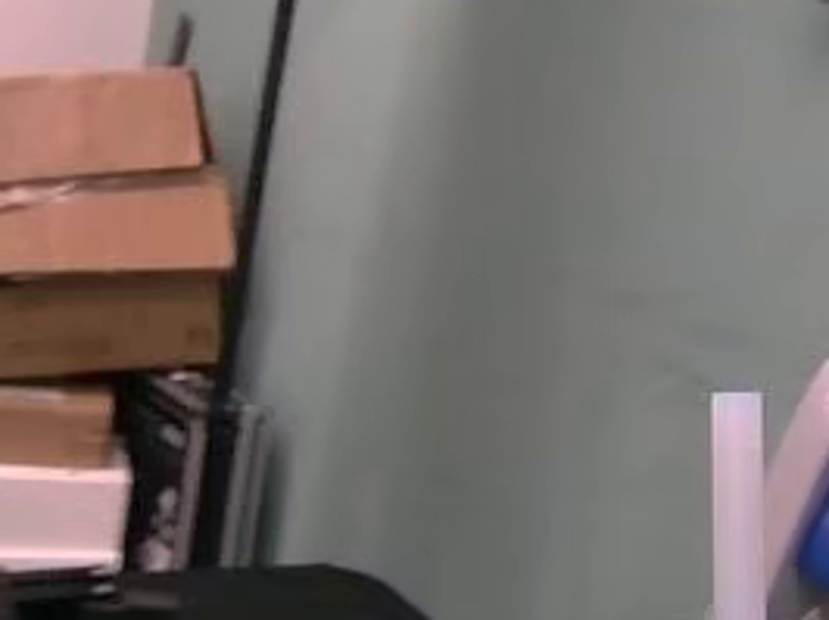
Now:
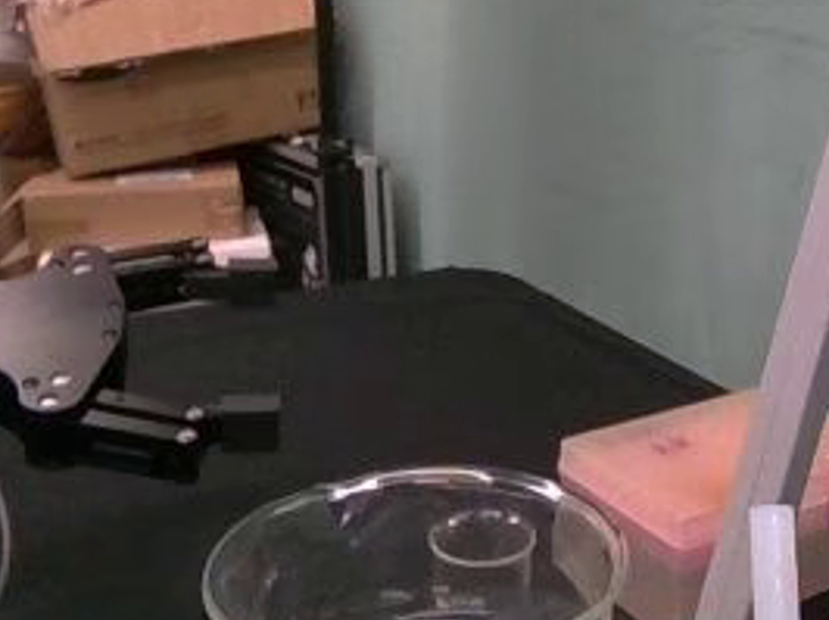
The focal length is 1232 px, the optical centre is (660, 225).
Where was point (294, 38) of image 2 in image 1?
[198, 276]
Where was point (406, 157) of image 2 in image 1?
[287, 411]
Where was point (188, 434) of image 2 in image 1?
out of view
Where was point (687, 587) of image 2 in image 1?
out of view
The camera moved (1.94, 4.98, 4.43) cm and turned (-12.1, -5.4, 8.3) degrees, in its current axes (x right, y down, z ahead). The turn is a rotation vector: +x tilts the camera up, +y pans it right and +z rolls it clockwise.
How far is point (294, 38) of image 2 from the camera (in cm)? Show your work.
In image 1: (198, 276)
Lens distortion: small
Corrected for the turn = (198, 276) rotated by (12.1, 5.4, -8.3) degrees = (316, 74)
Parallax in y = 74 - 38 = 36 px
Pixels from centre = 74 - 225 = -151 px
Depth = (focal length * move down - pixels from centre * move ahead) / parallax = (1232 * 4.98 - (-151) * 4.43) / 36 = (6135.36 - (-668.93)) / 36 = 6804.29 / 36 = 189.0 cm
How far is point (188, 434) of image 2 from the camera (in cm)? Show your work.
In image 1: out of view, so can't triangulate
Depth by eye ~ 38.1 cm
